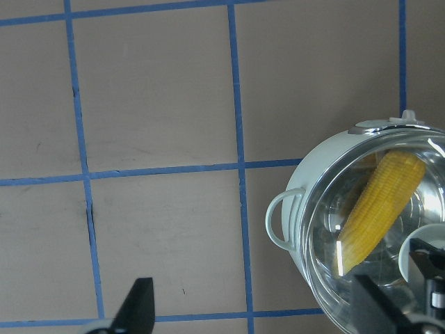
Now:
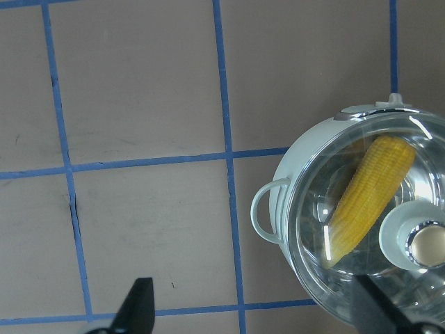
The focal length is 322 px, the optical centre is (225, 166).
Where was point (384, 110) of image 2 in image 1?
[396, 126]
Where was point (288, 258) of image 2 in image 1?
[301, 267]
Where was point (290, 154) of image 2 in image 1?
[303, 165]
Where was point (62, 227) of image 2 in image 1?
[78, 233]
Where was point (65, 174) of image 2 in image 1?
[82, 181]
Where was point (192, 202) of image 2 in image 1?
[205, 210]
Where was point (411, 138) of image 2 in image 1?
[422, 153]
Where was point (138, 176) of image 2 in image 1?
[153, 184]
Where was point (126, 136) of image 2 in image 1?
[143, 145]
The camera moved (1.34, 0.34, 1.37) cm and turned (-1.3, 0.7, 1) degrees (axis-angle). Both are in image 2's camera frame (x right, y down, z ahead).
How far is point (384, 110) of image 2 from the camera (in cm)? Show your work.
Same point in image 1: (396, 126)
Lens distortion: small
With the camera's turn undone = (396, 126) rotated by (1.3, -0.7, -1) degrees = (391, 116)
Parallax in x = 391 − 384 = 7 px, too small to triangulate
Depth ≈ 34.7 cm
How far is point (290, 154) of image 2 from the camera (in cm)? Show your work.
Same point in image 1: (303, 165)
Lens distortion: small
With the camera's turn undone = (303, 165) rotated by (1.3, -0.7, -1) degrees = (299, 156)
Parallax in x = 299 − 290 = 9 px, too small to triangulate
Depth ≈ 40.2 cm
